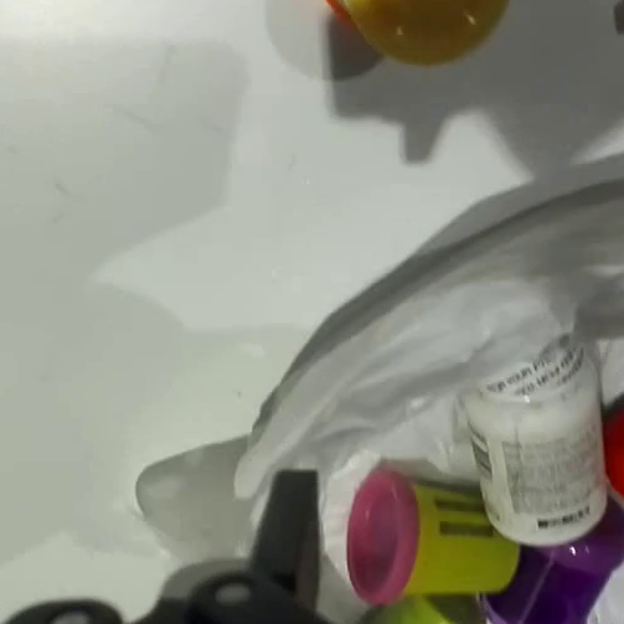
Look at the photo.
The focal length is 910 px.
Jaw opening for the white bottle @ (531, 411)?
4.3 cm
Roughly how far is the white bottle @ (531, 411) from the pink lid @ (382, 522) in the actual scene?
8.0 cm
i need the depth for the purple container @ (542, 606)
35.4 cm
